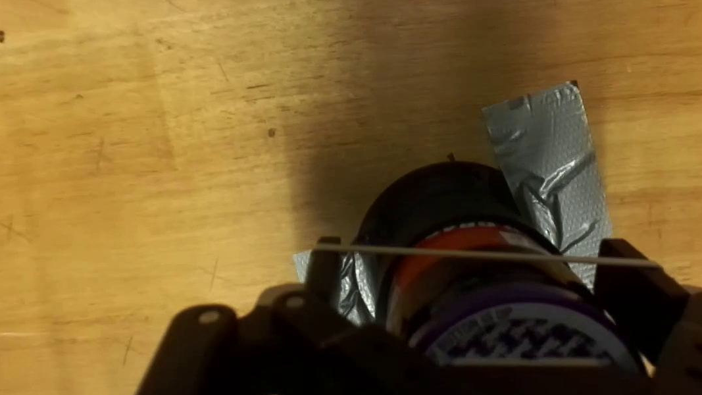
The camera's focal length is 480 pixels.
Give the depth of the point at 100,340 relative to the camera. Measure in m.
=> 0.281 meters
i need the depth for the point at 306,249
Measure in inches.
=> 10.3 inches
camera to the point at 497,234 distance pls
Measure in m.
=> 0.168 meters
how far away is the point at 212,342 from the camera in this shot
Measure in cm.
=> 10.0 centimeters
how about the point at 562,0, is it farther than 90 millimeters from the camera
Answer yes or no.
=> Yes
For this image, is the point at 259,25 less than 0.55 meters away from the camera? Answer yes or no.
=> Yes
